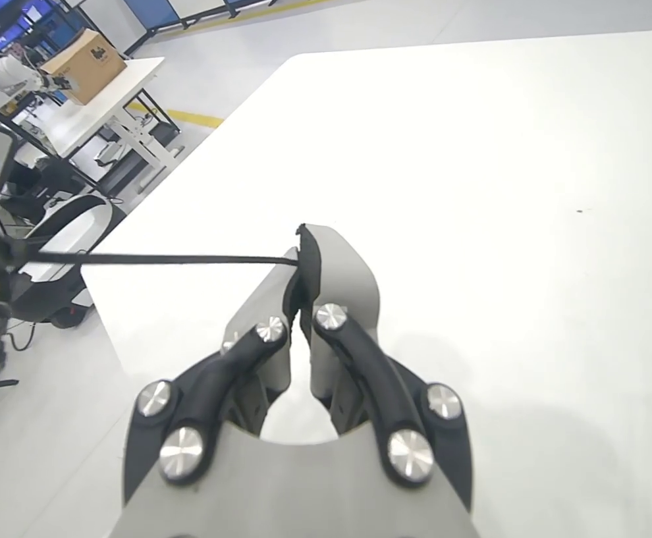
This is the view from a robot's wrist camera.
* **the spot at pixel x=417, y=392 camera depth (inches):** 3
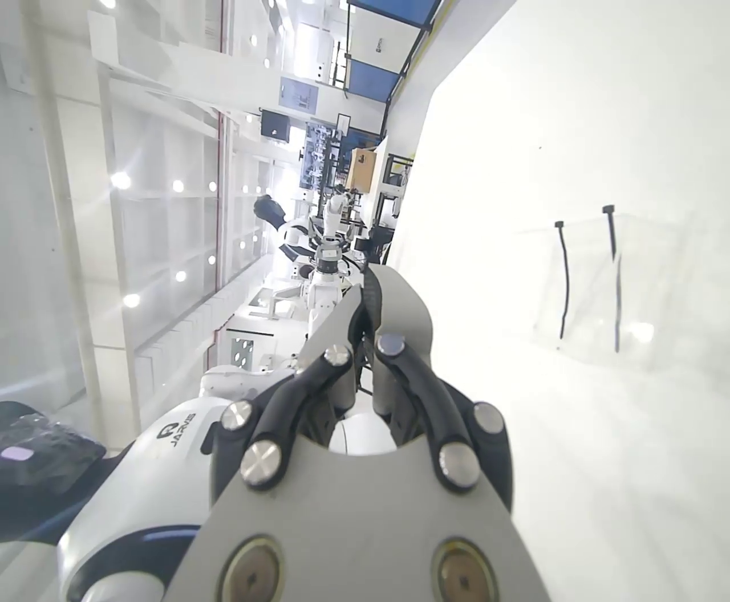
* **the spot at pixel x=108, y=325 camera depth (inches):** 117
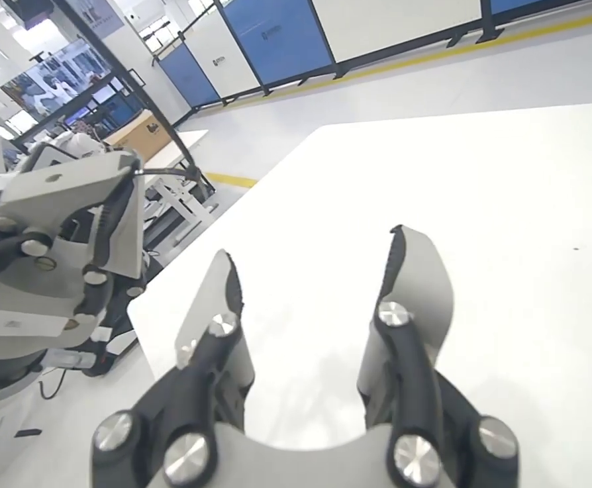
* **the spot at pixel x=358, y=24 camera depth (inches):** 102
